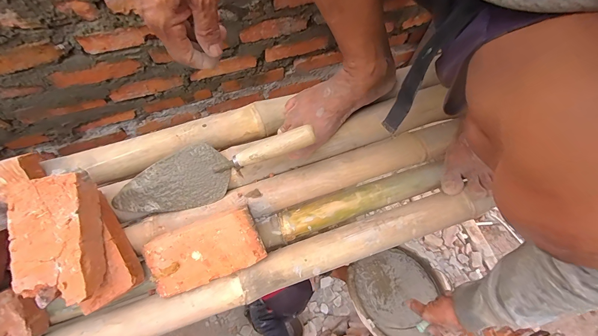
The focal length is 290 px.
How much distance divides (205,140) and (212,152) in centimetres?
4.3

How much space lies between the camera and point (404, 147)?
1.685 feet

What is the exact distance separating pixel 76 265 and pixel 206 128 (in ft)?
0.862

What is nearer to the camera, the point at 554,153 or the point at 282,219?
the point at 554,153

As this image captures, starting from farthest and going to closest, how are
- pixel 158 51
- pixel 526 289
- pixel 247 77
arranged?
1. pixel 247 77
2. pixel 158 51
3. pixel 526 289

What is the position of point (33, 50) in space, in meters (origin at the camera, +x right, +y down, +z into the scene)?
(-0.433, -0.192, 0.475)

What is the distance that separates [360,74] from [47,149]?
2.430 ft

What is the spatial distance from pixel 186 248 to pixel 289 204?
0.567 ft

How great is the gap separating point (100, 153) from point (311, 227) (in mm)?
372

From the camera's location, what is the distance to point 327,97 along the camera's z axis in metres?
0.470

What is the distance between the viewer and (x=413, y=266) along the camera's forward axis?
85.9 centimetres

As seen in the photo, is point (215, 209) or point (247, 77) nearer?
point (215, 209)

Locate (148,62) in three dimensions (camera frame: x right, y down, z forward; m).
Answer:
(-0.298, -0.210, 0.575)

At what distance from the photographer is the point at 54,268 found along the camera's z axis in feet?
1.132

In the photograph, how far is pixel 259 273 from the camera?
1.436ft

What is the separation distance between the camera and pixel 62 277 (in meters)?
0.345

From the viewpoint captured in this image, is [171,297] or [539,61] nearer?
[539,61]

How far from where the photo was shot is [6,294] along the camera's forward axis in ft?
1.246

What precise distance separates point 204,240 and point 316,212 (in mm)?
184

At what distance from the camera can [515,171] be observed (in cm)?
15.7

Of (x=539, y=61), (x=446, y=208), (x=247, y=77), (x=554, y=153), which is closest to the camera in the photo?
(x=554, y=153)

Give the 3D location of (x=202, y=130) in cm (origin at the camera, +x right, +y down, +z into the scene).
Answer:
(-16.6, -6.4, 50.0)

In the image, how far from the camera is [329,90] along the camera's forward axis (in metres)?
0.473
